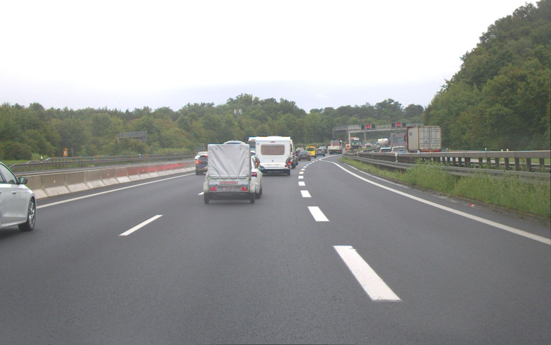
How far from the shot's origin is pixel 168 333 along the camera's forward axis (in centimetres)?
840

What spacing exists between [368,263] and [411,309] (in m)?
4.00

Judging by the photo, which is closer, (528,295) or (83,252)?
(528,295)

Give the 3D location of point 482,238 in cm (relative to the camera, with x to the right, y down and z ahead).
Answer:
(372, 122, 1748)

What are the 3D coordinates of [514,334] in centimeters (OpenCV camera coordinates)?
(206, 140, 842)

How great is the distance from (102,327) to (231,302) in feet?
5.96

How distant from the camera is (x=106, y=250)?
15.1 metres

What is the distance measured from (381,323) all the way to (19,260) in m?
6.62

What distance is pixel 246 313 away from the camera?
9.48m

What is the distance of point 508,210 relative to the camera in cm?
2595

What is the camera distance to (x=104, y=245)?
16347mm

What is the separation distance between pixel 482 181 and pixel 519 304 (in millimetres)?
22171

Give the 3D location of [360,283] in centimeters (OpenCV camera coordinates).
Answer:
(101, 132, 1149)

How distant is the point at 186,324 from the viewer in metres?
8.72

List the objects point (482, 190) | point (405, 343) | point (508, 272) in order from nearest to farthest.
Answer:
point (405, 343), point (508, 272), point (482, 190)

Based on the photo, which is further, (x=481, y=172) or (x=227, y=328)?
(x=481, y=172)

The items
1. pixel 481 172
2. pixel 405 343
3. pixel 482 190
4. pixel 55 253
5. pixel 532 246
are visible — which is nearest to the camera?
pixel 405 343

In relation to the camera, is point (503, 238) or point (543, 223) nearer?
point (503, 238)

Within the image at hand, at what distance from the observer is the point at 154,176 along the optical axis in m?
55.6

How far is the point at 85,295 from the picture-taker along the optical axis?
10601 millimetres

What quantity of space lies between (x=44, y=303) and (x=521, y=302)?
4877mm

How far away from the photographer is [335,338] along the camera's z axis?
26.7ft

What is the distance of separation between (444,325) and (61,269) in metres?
5.97
